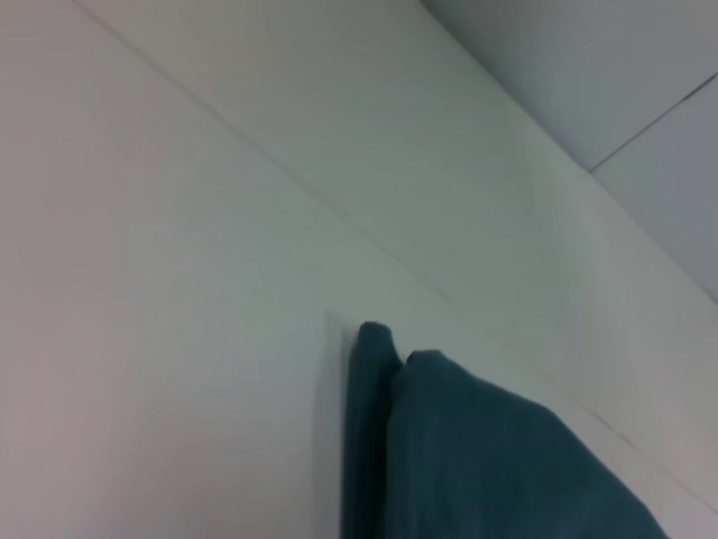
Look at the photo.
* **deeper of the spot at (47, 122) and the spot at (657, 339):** The spot at (657, 339)
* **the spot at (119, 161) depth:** 25 centimeters
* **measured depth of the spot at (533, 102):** 89 centimeters
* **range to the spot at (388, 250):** 36 centimeters
